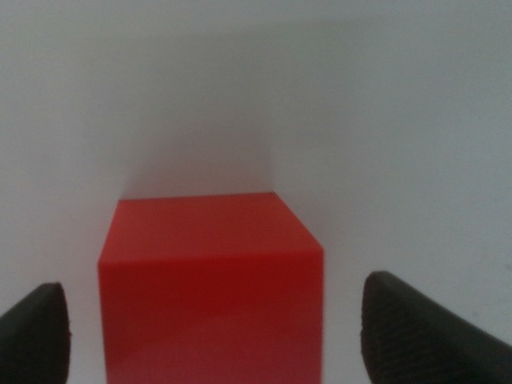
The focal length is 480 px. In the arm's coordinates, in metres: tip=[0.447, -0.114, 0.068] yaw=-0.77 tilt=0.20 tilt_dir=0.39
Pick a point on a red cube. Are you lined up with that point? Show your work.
Red cube: pixel (212, 286)
Where the gripper would land: (224, 310)
Error right in the image ≈ -0.003 m
Error up in the image ≈ 0.011 m
Image right, in the arm's axes = (cos(yaw), sin(yaw)) = (cos(-0.77), sin(-0.77)) = (0.718, -0.696)
Image up, in the arm's axes = (-sin(yaw), cos(yaw)) = (0.696, 0.718)
Move = error right × image right + error up × image up = -0.003 × (0.718, -0.696) + 0.011 × (0.696, 0.718) = (0.006, 0.010) m
Target = tip + move = (0.447, -0.114) + (0.006, 0.010) = (0.453, -0.104) m
Distance to move = √(0.006² + 0.010²) = 0.012 m
Lined up (within 0.02 m)? 0.012 < 0.02, so yes
